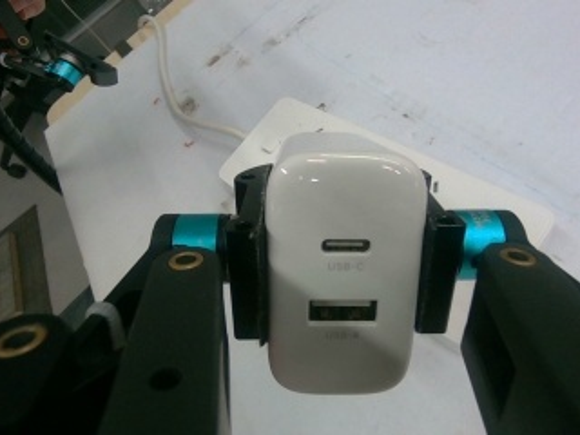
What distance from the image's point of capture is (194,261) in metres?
0.077

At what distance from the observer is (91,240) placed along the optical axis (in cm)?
38.3

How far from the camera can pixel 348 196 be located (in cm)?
8.5

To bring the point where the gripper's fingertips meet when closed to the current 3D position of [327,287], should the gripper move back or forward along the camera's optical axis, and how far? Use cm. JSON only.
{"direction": "back", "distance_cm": 2.2}

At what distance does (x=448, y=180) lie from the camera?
23.0cm

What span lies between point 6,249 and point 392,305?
230.9 cm

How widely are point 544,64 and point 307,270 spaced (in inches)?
11.03

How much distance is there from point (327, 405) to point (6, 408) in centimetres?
21.0

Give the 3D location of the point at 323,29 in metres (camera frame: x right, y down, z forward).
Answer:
(0.033, -0.185, 0.386)

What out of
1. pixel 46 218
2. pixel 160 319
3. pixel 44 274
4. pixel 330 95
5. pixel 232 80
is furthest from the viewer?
pixel 46 218

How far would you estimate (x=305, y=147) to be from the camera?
92 millimetres

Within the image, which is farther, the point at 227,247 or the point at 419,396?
the point at 419,396

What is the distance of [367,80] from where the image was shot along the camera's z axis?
0.333 metres

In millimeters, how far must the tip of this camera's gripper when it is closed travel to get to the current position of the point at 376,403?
150

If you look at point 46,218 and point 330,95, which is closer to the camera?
point 330,95

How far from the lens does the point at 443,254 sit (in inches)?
3.46

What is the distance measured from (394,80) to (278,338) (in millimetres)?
281

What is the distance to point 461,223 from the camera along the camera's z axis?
0.087 m

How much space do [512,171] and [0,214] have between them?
2.482 m

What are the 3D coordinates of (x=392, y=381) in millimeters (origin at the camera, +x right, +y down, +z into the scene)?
(25, 40, 96)

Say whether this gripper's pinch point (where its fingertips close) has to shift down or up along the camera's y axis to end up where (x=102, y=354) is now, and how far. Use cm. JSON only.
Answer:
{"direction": "down", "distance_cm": 1.7}

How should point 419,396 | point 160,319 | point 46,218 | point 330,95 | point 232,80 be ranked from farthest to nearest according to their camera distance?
point 46,218 → point 232,80 → point 330,95 → point 419,396 → point 160,319

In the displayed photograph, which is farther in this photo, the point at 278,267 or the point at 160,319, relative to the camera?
the point at 278,267

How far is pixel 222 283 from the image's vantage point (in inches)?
2.84

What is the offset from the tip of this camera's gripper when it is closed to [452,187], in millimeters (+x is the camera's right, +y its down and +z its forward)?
(84, -24, 115)

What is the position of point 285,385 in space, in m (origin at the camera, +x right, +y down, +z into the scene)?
(-0.001, 0.042, 0.098)

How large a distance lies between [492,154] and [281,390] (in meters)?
0.204
